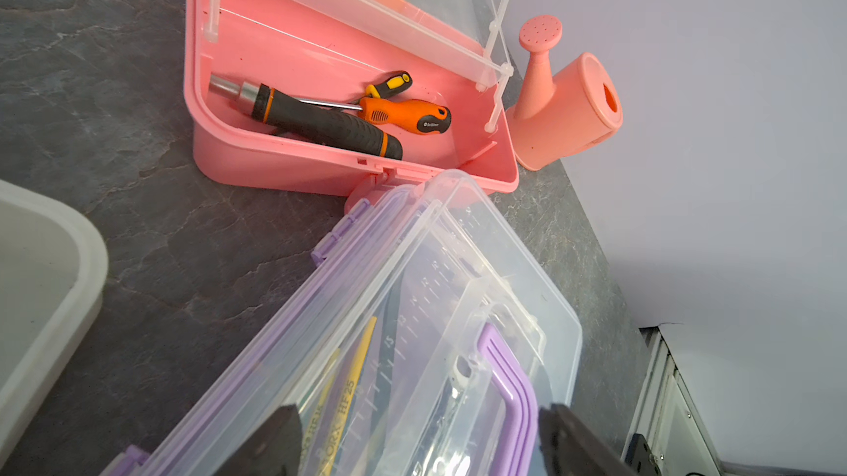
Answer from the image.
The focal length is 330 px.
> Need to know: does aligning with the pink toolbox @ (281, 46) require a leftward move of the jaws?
yes
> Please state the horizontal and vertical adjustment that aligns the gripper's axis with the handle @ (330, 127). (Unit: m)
0.063 meters to the left, then 0.045 meters up
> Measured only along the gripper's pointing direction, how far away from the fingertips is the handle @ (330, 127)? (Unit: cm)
19.9 centimeters
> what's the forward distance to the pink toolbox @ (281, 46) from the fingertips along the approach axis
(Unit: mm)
255 millimeters
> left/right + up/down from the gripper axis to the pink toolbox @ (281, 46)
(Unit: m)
0.111 meters to the left, then 0.099 meters up
